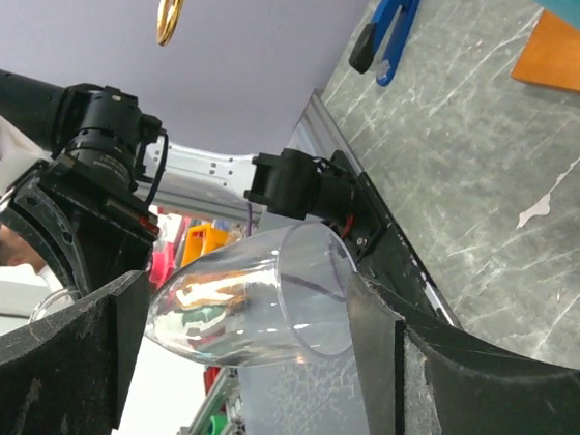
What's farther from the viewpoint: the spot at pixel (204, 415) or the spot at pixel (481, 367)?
spot at pixel (204, 415)
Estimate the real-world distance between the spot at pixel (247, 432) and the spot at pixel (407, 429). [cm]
79.6
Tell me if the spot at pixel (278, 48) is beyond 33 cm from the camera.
Yes
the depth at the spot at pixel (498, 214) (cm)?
42.5
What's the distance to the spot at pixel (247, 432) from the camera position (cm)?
79.8
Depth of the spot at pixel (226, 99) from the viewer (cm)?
83.0
